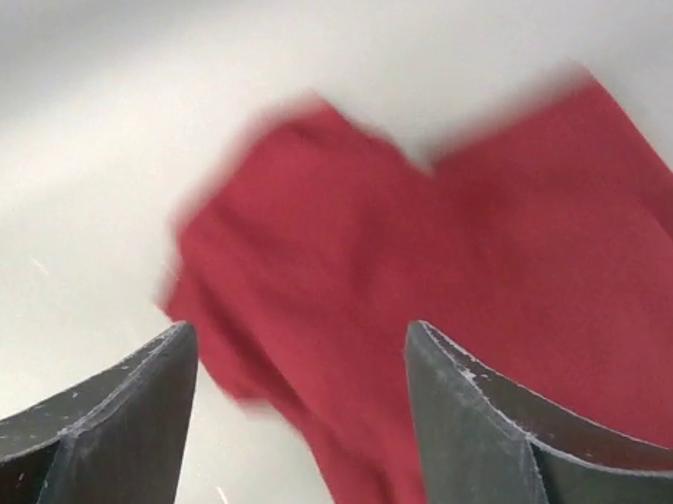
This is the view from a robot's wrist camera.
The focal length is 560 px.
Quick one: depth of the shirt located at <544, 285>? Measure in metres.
Roughly 0.325 m.
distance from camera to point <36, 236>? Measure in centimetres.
Somewhere near 37.2 cm.
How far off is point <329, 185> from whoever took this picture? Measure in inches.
Estimated at 13.4 in.
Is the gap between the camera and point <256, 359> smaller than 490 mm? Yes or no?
yes
